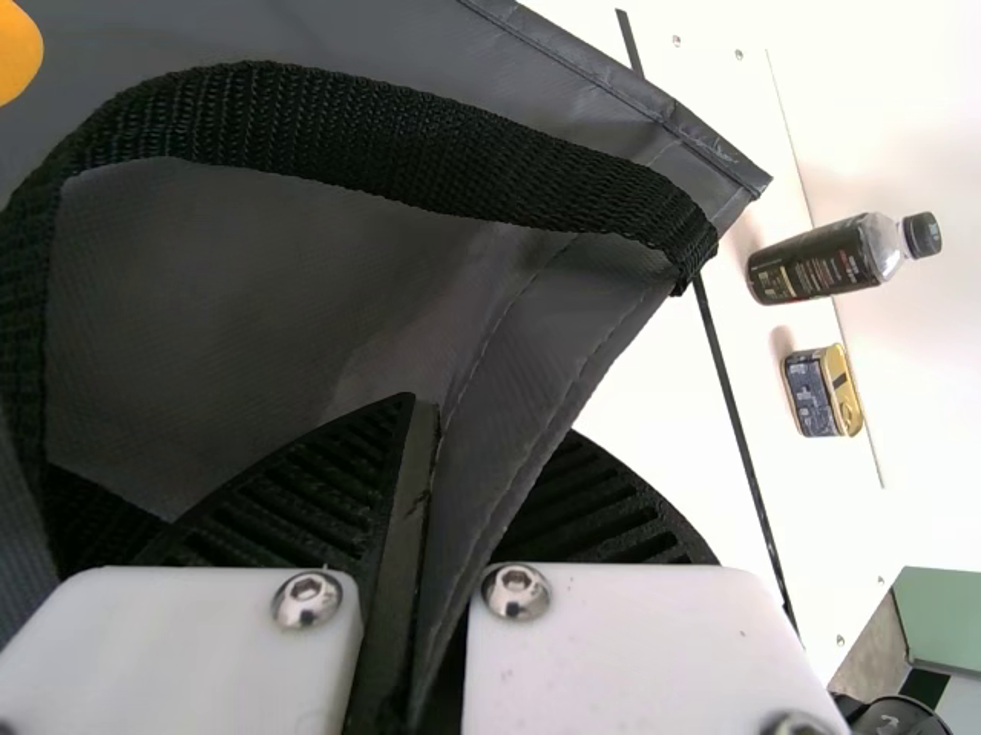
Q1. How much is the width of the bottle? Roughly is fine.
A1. 3 inches.

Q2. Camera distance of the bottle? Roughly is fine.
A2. 22 inches.

